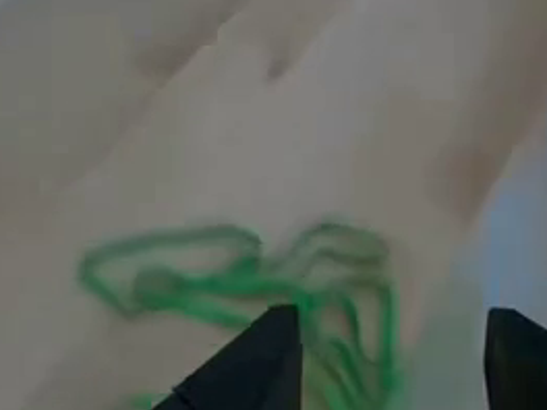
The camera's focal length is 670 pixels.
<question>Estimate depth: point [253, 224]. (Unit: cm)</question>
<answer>31.4cm</answer>
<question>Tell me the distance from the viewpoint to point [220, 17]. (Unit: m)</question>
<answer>0.361m</answer>
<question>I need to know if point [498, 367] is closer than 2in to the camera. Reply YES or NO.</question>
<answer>NO</answer>
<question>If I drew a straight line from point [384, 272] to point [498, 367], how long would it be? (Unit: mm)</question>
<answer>228mm</answer>
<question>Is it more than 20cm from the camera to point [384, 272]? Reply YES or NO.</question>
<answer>YES</answer>
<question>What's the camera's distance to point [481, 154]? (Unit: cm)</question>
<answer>36.7cm</answer>
